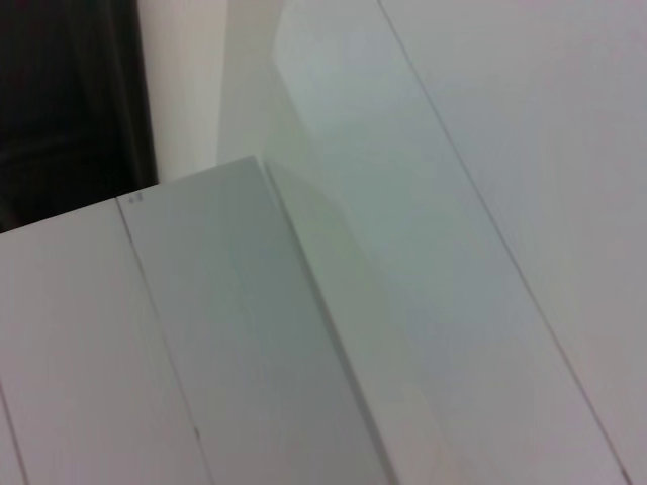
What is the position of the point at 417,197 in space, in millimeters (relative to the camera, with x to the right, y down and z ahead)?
(120, -66, 847)

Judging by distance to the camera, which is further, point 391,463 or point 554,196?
point 391,463

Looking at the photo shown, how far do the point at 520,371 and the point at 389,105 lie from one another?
38.8 centimetres

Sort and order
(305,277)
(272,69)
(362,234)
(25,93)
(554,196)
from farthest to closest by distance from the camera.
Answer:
(25,93) → (305,277) → (272,69) → (362,234) → (554,196)

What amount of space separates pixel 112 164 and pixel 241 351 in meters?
3.13

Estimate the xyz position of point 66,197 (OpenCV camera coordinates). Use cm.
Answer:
(-177.2, -31.7, 413.9)

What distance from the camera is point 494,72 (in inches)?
25.08

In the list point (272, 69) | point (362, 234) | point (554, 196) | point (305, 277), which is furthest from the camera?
point (305, 277)

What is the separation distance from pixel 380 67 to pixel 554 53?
0.32 meters

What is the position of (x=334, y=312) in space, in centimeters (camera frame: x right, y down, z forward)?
(0.9, 16.3, 146.6)

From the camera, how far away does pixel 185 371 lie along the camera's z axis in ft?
4.80

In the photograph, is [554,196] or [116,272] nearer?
[554,196]

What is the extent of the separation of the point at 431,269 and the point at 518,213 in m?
0.22

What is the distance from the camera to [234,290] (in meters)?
1.52

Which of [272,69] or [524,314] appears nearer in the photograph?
[524,314]

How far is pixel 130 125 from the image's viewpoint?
3336 mm

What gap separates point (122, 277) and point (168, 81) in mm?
1194

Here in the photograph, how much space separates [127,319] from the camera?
1485 mm

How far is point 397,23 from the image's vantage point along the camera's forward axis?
0.77m

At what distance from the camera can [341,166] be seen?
103.3cm

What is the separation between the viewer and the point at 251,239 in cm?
156.5

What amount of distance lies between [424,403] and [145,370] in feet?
2.27

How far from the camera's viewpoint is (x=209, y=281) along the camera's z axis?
1527 mm
